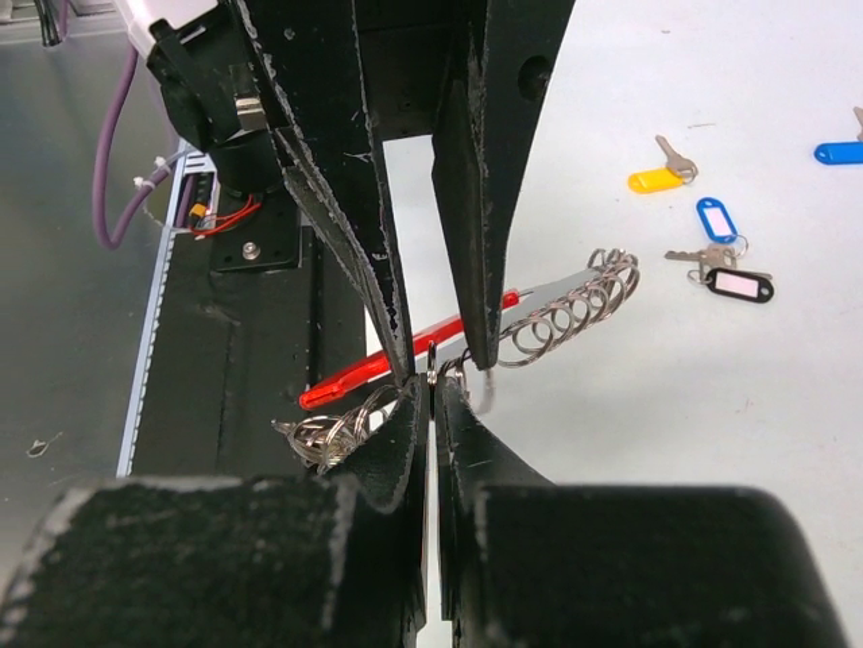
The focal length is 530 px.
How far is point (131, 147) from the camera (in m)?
0.50
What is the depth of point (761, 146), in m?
0.46
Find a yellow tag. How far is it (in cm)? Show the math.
Pixel: (661, 178)
Edge pixels: (629, 185), (678, 176)
Size in pixels = sqrt((678 - 629)**2 + (185 - 176)**2) = 50 px
Real size ~ 4.3 cm
Distance from the camera = focal length * real size / size in pixels = 530 * 4.3 / 50 = 45.6 cm
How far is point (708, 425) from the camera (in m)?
0.34
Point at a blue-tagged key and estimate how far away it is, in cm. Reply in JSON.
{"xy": [715, 216], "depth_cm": 42.4}
